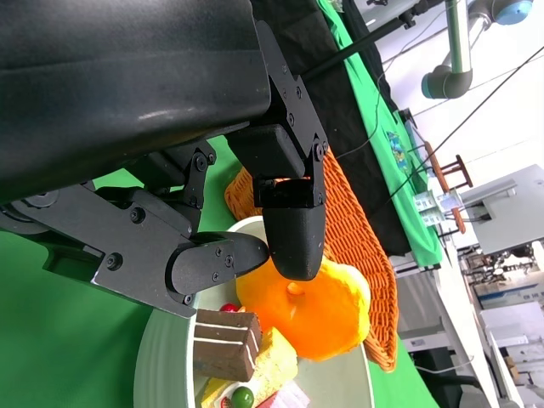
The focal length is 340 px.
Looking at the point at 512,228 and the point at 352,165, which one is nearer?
the point at 352,165

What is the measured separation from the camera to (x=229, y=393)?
224 mm

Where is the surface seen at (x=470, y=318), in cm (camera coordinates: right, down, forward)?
(80.2, 47.5, 137.7)

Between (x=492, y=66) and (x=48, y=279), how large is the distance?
1.99m

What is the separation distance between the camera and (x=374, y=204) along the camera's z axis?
3.254ft

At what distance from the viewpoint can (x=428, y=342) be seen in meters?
1.21

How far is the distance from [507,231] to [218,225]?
126.5 cm

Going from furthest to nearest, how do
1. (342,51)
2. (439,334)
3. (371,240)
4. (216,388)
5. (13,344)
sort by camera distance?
(439,334) → (342,51) → (371,240) → (216,388) → (13,344)

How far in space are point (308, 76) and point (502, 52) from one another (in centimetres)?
126.6

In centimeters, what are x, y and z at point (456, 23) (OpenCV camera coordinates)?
(64.0, -65.2, 118.7)

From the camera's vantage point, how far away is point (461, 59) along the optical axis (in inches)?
48.38

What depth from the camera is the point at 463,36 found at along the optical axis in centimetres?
119.8

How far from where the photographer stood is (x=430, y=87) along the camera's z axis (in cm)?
133.9

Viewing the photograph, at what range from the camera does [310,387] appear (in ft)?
1.01

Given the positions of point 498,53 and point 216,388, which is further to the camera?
point 498,53

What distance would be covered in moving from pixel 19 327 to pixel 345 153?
0.87 metres

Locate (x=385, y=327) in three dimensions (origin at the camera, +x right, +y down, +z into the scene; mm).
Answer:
(133, 152, 411)

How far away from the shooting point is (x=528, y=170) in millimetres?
1378

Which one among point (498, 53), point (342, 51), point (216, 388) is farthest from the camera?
point (498, 53)

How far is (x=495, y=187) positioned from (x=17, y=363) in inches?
64.17

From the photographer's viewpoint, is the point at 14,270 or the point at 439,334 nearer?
the point at 14,270

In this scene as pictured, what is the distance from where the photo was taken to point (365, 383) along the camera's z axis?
288mm

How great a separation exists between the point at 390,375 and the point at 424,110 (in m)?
1.55
